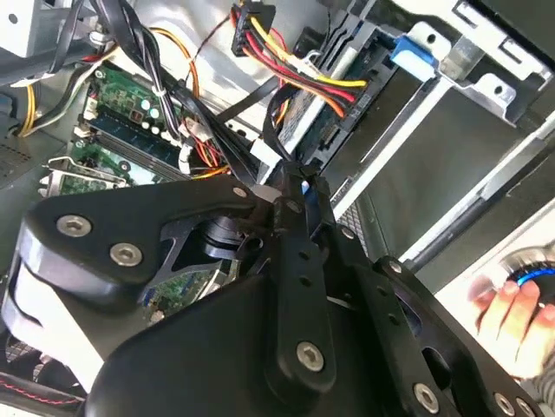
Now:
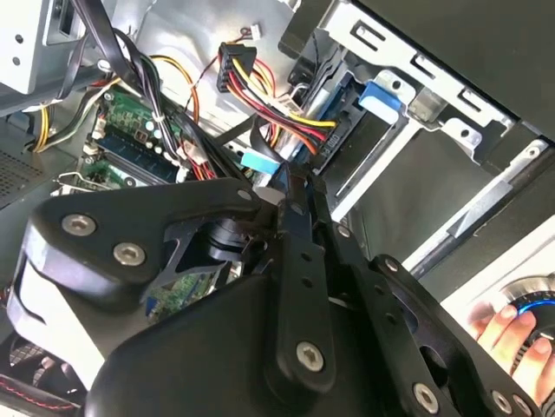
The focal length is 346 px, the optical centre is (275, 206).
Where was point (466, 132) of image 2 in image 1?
[500, 89]
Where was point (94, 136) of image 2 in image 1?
[85, 117]
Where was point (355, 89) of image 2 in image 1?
[384, 47]
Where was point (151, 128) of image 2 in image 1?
[147, 107]
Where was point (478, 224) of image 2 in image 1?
[510, 184]
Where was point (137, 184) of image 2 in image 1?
[132, 169]
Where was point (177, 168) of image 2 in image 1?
[176, 148]
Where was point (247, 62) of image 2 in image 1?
[265, 22]
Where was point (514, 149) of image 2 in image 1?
[552, 104]
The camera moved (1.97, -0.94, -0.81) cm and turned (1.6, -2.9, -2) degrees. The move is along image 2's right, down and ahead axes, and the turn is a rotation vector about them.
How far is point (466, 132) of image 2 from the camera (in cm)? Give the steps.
Match in image 1: (500, 89)
Lens distortion: small
With the camera's turn undone = (500, 89) rotated by (-1.6, 2.9, 2) degrees = (528, 104)
Shift in x = 528 - 466 = 62 px
Pixels from centre = 528 - 275 = 253 px
Depth = (focal length * move right - pixels from centre * move ahead) / shift = (346 * 1.97 - 253 * (-0.81)) / 62 = (681.62 - (-204.93)) / 62 = 886.55 / 62 = 14.3 cm
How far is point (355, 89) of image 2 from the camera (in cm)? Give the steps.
Match in image 1: (384, 47)
Lens distortion: small
With the camera's turn undone = (384, 47) rotated by (-1.6, 2.9, 2) degrees = (407, 60)
Shift in x = 407 - 355 = 52 px
Pixels from centre = 407 - 275 = 132 px
Depth = (focal length * move right - pixels from centre * move ahead) / shift = (346 * 1.97 - 132 * (-0.81)) / 52 = (681.62 - (-106.92)) / 52 = 788.54 / 52 = 15.2 cm
